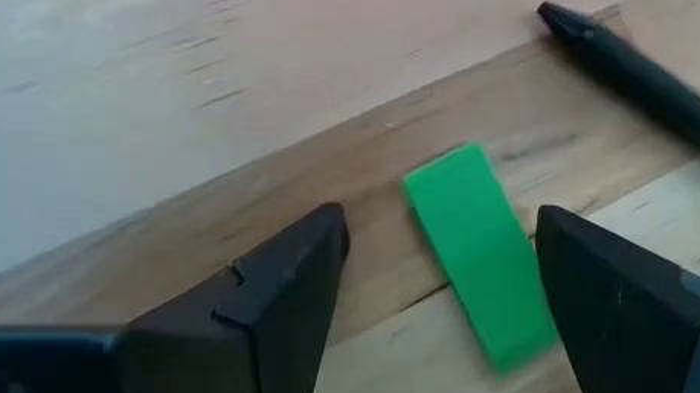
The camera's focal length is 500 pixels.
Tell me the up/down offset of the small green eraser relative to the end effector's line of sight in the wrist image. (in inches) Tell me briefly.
Approximately 0.2 inches up.
